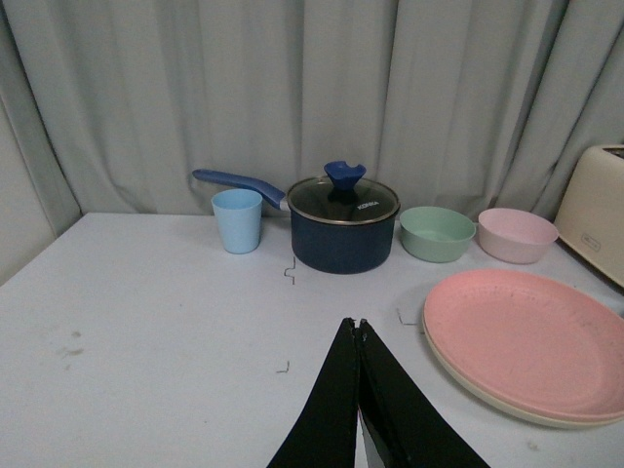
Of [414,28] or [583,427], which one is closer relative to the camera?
[583,427]

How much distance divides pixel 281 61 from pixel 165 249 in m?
0.337

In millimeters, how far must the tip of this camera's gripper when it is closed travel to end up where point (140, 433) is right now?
341

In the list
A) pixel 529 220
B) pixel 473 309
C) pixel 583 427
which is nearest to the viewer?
pixel 583 427

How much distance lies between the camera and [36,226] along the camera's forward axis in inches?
24.05

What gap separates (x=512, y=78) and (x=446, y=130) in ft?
0.371

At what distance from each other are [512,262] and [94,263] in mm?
645

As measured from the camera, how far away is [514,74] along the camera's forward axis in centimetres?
55.9

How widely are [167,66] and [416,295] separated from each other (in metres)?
0.480

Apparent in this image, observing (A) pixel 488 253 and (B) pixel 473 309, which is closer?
(B) pixel 473 309

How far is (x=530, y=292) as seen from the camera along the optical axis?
515 mm

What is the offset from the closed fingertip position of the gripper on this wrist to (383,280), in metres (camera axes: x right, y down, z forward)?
(0.095, 0.037, 0.460)

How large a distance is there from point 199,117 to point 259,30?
6.32 inches

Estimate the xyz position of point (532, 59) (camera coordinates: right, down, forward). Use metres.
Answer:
(0.314, -0.255, 0.548)

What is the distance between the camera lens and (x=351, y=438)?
6.3 centimetres

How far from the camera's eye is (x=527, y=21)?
523mm

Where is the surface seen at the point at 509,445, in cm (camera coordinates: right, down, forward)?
(17.8, 18.5, 34.6)

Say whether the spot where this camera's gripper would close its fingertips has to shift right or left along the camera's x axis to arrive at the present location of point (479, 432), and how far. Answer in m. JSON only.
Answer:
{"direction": "right", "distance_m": 0.146}

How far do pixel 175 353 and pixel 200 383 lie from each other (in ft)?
0.185

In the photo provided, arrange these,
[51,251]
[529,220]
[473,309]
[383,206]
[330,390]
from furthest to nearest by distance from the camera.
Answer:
1. [529,220]
2. [51,251]
3. [383,206]
4. [473,309]
5. [330,390]

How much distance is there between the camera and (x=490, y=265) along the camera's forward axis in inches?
23.71

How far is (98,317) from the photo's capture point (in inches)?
19.17

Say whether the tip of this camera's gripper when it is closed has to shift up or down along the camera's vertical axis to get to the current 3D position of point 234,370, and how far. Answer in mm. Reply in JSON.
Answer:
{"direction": "down", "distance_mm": 118}

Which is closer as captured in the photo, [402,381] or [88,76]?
[402,381]

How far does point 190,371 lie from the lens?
1.359ft

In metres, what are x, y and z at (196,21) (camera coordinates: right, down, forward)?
(-0.159, -0.301, 0.534)

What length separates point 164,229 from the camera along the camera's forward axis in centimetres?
67.5
